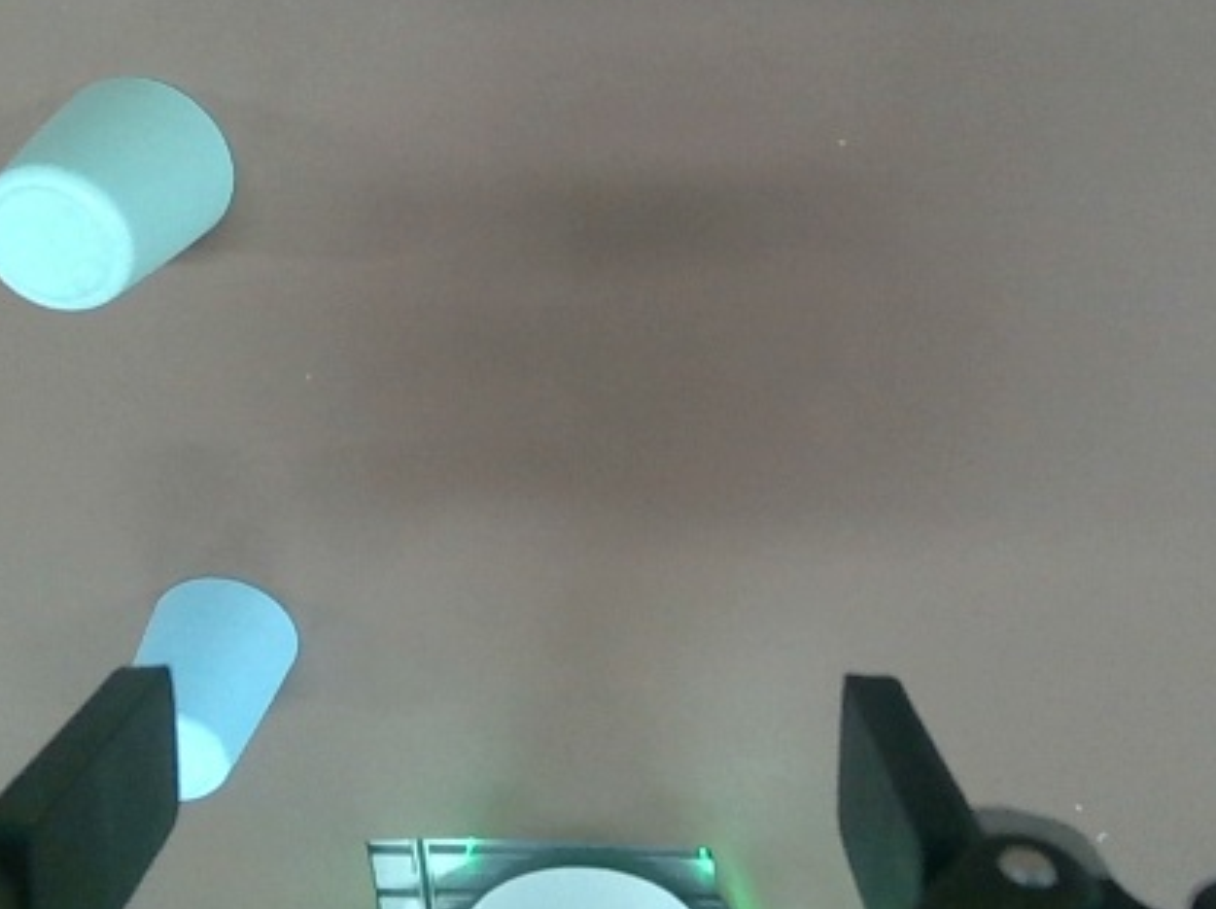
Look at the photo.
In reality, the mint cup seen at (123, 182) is 6.3 cm wide.
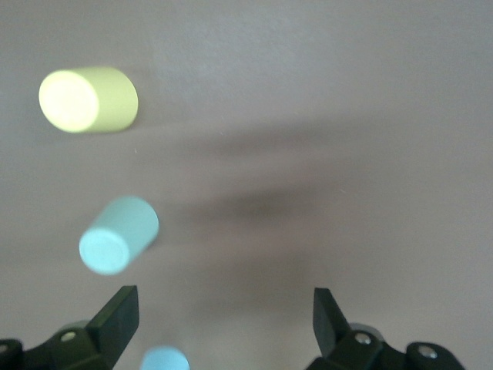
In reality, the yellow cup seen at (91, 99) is 6.3 cm wide.
